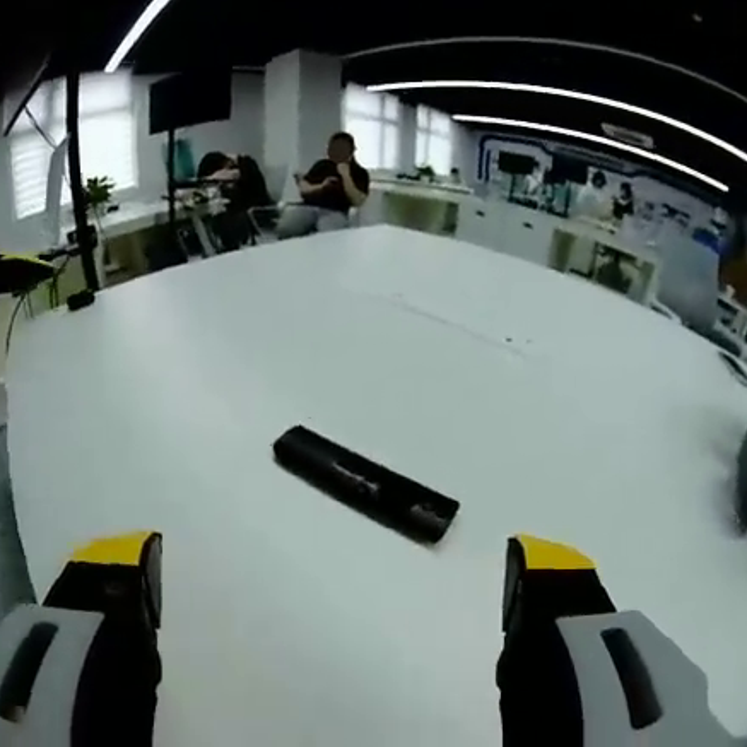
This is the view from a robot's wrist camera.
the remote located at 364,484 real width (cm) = 4
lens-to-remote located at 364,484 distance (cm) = 25
